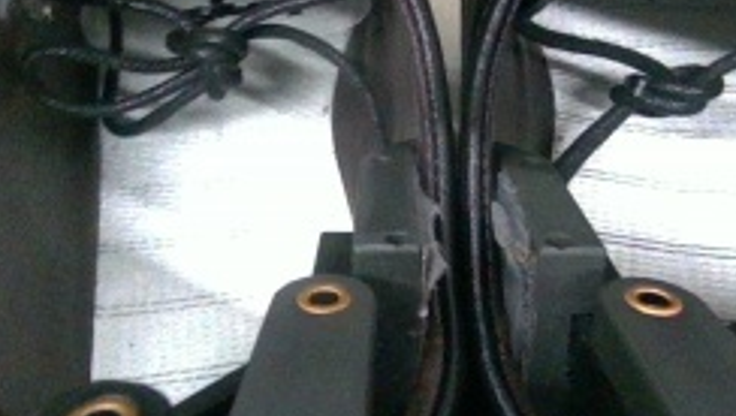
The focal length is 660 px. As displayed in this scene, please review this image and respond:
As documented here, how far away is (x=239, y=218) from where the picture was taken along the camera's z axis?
0.202 metres

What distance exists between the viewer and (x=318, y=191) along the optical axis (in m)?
0.202

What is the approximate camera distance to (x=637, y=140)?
19.1cm

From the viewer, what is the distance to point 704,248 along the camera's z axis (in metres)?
0.182

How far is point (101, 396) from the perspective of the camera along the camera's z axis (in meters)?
0.063

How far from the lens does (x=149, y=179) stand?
20.2cm
